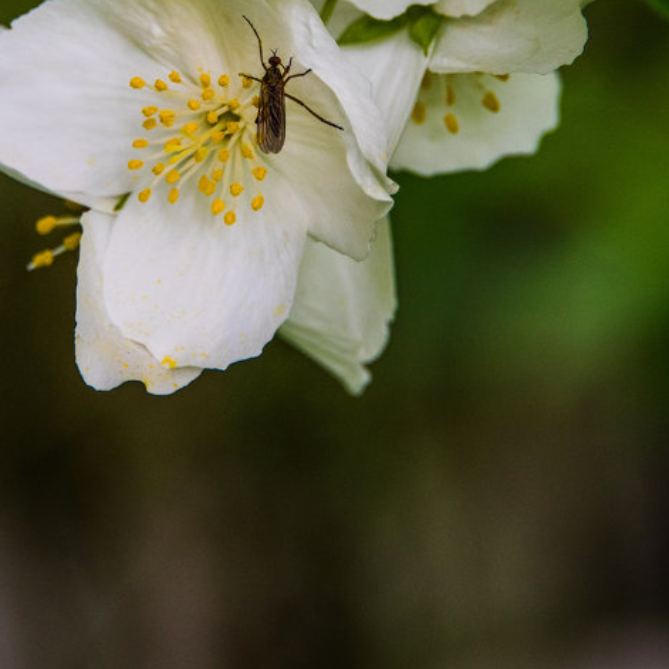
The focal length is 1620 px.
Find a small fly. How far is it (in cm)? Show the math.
Pixel: (276, 98)
Edge pixels: (247, 17), (284, 145)
Span in pixels = sqrt((284 - 247)^2 + (145 - 17)^2) = 133 px
Actual span ≈ 1.2 cm
Depth = focal length * actual span / span in pixels = 1620 * 1.2 / 133 = 14.6 cm
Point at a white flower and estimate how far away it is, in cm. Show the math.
Pixel: (165, 144)
Edge pixels: (36, 10), (294, 287)
Span in pixels = sqrt((294 - 36)^2 + (287 - 10)^2) = 379 px
Actual span ≈ 3.4 cm
Depth = focal length * actual span / span in pixels = 1620 * 3.4 / 379 = 14.5 cm
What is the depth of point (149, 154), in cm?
15.1
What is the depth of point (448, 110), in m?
0.157
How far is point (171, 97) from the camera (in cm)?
15.5
